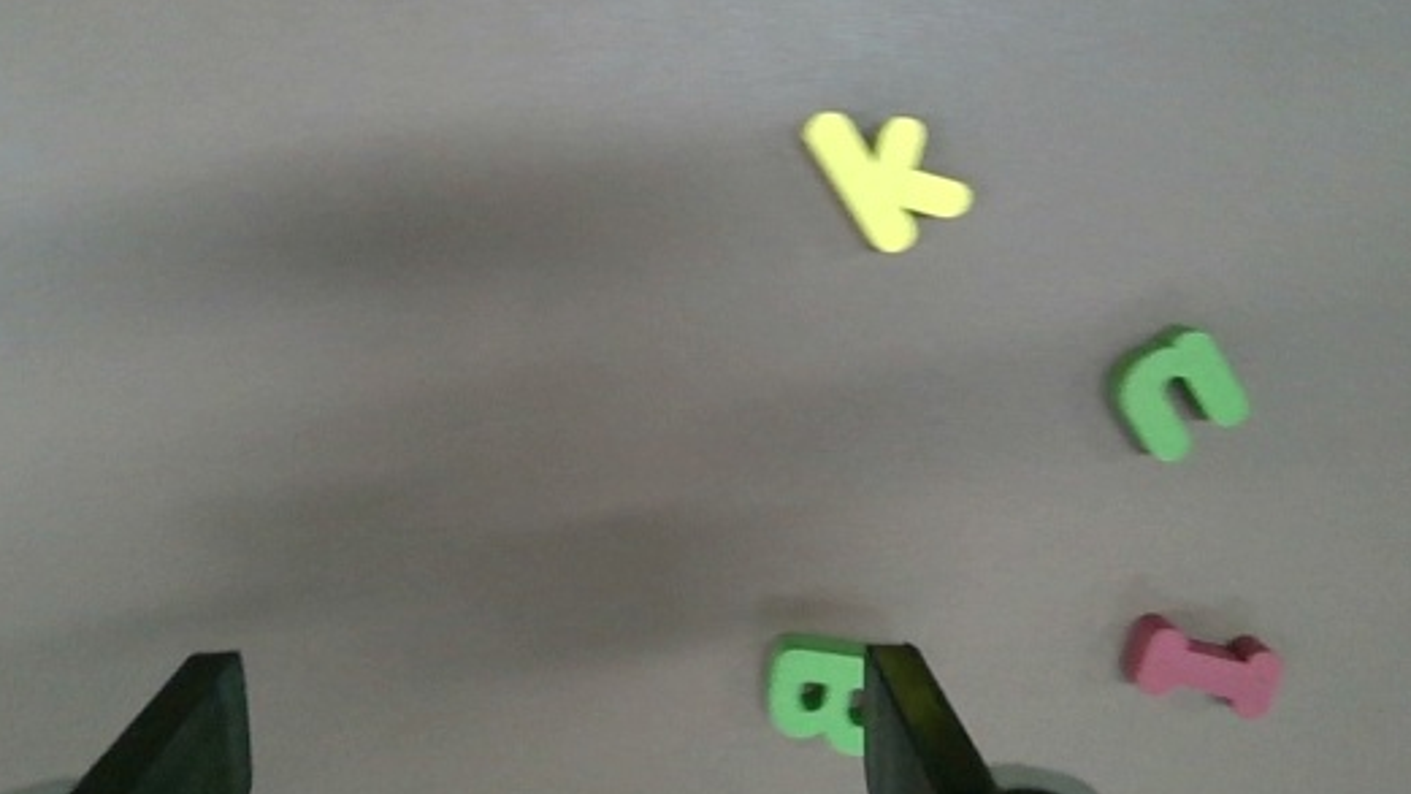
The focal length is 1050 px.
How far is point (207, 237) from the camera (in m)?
0.229
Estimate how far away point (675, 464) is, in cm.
23.7
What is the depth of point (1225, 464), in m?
0.237
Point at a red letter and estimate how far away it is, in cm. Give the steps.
Pixel: (1201, 667)
Opposite edges: (1124, 647), (1279, 684)
Size in pixels = sqrt((1279 - 1124)^2 + (684 - 647)^2) = 159 px
Actual size ≈ 3.6 cm
Distance = focal length * actual size / size in pixels = 1050 * 3.6 / 159 = 23.8 cm
